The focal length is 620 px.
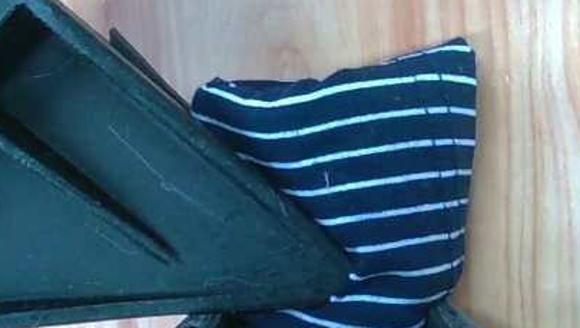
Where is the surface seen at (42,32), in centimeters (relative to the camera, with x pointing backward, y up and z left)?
(-11.1, 2.2, 4.2)

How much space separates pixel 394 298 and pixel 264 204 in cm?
3.3

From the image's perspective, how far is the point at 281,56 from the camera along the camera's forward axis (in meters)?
0.185

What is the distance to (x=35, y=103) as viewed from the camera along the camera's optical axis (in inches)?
4.54

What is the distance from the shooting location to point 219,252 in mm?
121

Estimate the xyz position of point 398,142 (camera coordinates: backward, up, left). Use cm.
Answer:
(-12.3, 0.4, -2.2)

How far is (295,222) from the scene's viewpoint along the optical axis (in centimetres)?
12.2

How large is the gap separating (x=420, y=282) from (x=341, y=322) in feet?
0.060

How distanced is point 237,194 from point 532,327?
7.0 centimetres

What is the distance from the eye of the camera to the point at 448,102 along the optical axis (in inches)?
4.92

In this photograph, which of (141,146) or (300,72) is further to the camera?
(300,72)

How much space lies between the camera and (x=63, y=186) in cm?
11.3

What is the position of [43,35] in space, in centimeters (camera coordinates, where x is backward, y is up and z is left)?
(-11.1, 2.1, 4.2)

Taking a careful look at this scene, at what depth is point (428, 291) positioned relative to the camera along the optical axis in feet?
0.410

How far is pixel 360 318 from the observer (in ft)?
0.403

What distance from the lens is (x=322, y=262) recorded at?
122 mm

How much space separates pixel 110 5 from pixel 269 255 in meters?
0.165

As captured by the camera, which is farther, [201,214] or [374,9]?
[374,9]

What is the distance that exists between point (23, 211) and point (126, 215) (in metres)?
0.018

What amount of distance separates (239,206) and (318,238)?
17 mm

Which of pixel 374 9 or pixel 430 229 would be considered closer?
pixel 430 229
